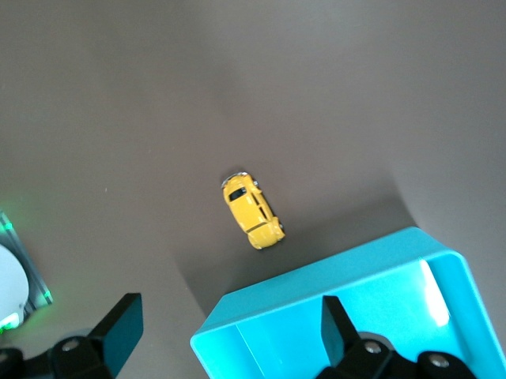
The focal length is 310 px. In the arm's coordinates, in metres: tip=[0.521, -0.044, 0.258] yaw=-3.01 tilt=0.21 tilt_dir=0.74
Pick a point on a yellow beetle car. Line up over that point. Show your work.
Yellow beetle car: at (243, 197)
Where the gripper would land: (277, 191)
Offset right in the image ≈ -0.042 m
Offset up in the image ≈ -0.002 m
Image right, in the arm's axes = (cos(yaw), sin(yaw)) = (cos(-3.01), sin(-3.01)) = (-0.991, -0.131)
Image up, in the arm's axes = (-sin(yaw), cos(yaw)) = (0.131, -0.991)
Move = offset right × image right + offset up × image up = -0.042 × (-0.991, -0.131) + (-0.002) × (0.131, -0.991) = (0.041, 0.007) m
Target = tip + move = (0.521, -0.044) + (0.041, 0.007) = (0.562, -0.037) m
Distance to move = √(0.041² + 0.007²) = 0.042 m
Lined up before the move (within 0.02 m)? 0.042 ≥ 0.02, so no
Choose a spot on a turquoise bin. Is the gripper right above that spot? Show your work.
Turquoise bin: at (405, 288)
Where the gripper would land: (277, 191)
Offset right in the image ≈ 0.175 m
Offset up in the image ≈ -0.131 m
Image right, in the arm's axes = (cos(yaw), sin(yaw)) = (cos(-3.01), sin(-3.01)) = (-0.991, -0.131)
Image up, in the arm's axes = (-sin(yaw), cos(yaw)) = (0.131, -0.991)
Move = offset right × image right + offset up × image up = 0.175 × (-0.991, -0.131) + (-0.131) × (0.131, -0.991) = (-0.191, 0.107) m
Target = tip + move = (0.521, -0.044) + (-0.191, 0.107) = (0.330, 0.063) m
Distance to move = √((-0.191)² + 0.107²) = 0.219 m
Lined up (within 0.02 m)? 0.219 ≥ 0.02, so no
